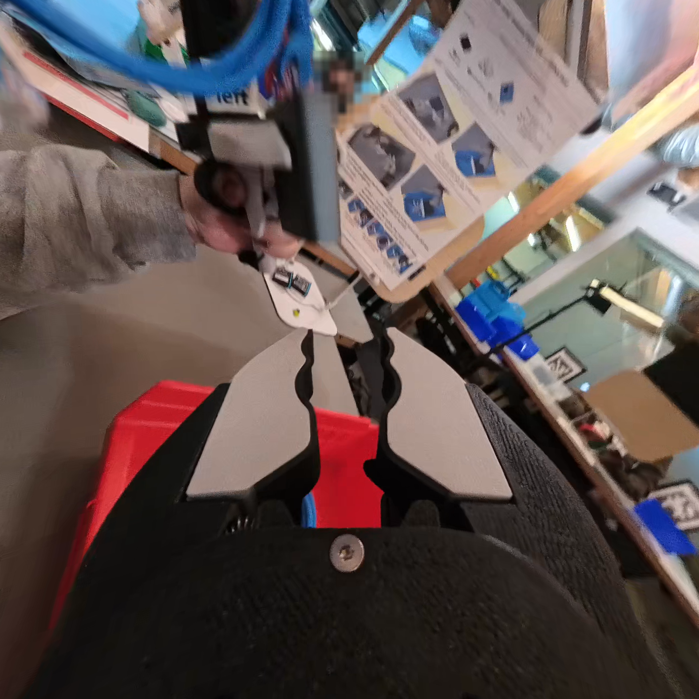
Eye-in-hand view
- the depth at the spot at [55, 435] (millimetres)?
- About 238 millimeters.
- How far is the spot at [691, 222] from me, looking through this camera (millimetres)?
- About 2801 millimeters.
- Tell me the distance from the viewpoint to the spot at [573, 289]. Report lengths in millimetres.
- About 3419 millimeters.
- What is the depth value of the spot at [665, 557] (millimetres)?
- About 1192 millimeters.
- Estimate how far the spot at [691, 222] lies from the spot at [665, 557] in the physical scene. Report lengths in millimetres.
- About 3275 millimeters.
- Check which of the spot at [150, 345] and the spot at [230, 689] is farther from the camera.
- The spot at [150, 345].
- Need depth of the spot at [623, 387] from the camera. Report lengths in millimetres.
- About 1243 millimeters.
- Could you work out the distance between the spot at [150, 345] and the spot at [623, 387] (millimetres)?
- About 1668 millimeters.
